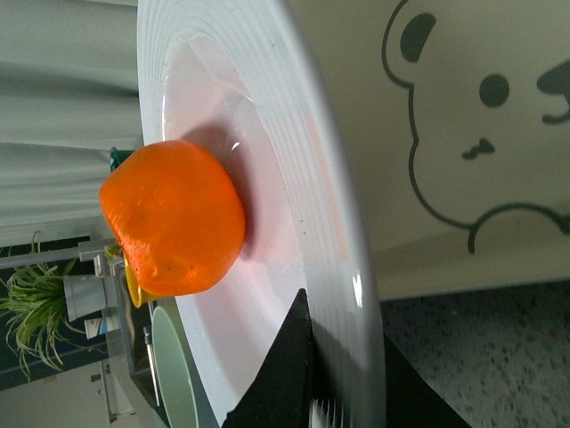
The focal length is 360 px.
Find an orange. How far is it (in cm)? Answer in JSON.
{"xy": [171, 204], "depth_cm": 14.1}
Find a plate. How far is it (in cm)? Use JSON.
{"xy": [194, 85], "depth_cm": 15.9}
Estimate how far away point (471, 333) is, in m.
0.132
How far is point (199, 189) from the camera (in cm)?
14.8
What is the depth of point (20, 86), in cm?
39.4
